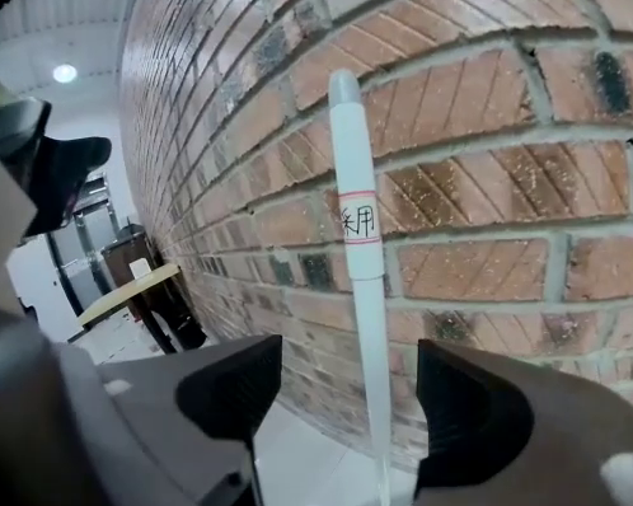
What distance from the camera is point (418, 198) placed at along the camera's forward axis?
4.56 inches

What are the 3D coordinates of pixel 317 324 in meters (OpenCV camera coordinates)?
(-0.001, 0.102, 0.265)

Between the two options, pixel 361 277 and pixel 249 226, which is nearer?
pixel 361 277

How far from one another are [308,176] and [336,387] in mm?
368

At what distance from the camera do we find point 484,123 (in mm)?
71

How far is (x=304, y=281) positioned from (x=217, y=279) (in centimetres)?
35.7

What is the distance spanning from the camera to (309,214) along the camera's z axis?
18.8cm

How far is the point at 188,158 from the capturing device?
1.134ft

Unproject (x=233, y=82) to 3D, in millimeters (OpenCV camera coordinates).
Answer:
(-111, -207, 184)

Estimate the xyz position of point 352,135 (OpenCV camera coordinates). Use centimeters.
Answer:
(1.8, -6.3, 9.2)

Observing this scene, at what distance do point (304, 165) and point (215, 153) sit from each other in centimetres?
19.0

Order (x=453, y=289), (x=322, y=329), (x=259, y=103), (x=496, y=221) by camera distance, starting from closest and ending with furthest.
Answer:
(x=496, y=221), (x=453, y=289), (x=259, y=103), (x=322, y=329)

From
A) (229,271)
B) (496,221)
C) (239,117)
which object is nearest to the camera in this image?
(496,221)

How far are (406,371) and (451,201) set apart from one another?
19.8 cm

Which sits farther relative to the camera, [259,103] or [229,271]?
[229,271]

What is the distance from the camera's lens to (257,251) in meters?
0.287

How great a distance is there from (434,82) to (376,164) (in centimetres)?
6.7

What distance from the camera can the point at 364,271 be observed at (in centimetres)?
10.3

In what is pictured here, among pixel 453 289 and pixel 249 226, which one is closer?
pixel 453 289

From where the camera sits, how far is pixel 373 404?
0.408 ft

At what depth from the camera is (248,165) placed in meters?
0.222

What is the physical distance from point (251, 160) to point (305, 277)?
15.5cm

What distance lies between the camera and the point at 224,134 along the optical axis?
23.2 cm
